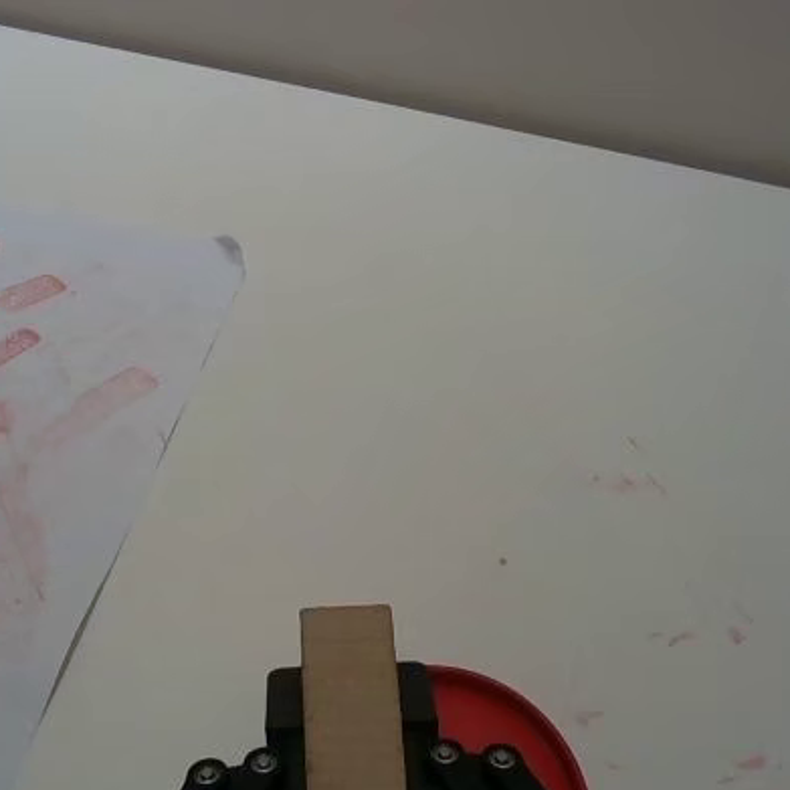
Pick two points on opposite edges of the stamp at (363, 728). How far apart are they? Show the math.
Real size: about 1.7 cm
Opposite edges: (306, 731), (401, 727)
Size in pixels = sqrt((401 - 306)^2 + (731 - 727)^2) = 95 px
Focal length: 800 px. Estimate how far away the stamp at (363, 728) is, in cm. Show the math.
Depth = focal length * real size / size in pixels = 800 * 1.7 / 95 = 14.3 cm
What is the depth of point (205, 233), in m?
0.281
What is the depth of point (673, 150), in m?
0.349
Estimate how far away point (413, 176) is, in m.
0.308
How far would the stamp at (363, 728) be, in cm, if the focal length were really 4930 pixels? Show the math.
Depth = focal length * real size / size in pixels = 4930 * 1.7 / 95 = 88.2 cm
